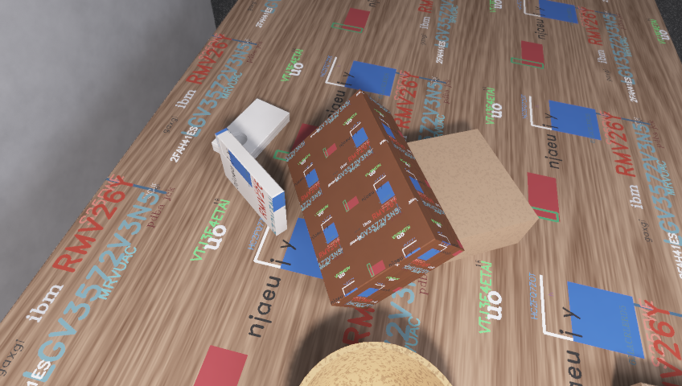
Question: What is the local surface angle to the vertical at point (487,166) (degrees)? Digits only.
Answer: 90

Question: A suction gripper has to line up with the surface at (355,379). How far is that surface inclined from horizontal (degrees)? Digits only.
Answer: 1

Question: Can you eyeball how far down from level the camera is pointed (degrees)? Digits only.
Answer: 54

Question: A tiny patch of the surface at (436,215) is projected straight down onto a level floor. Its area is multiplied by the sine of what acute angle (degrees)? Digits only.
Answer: 46

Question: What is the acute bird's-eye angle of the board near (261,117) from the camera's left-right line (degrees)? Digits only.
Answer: 61

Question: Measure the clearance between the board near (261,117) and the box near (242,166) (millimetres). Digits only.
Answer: 8

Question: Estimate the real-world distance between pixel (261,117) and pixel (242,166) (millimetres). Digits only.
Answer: 104

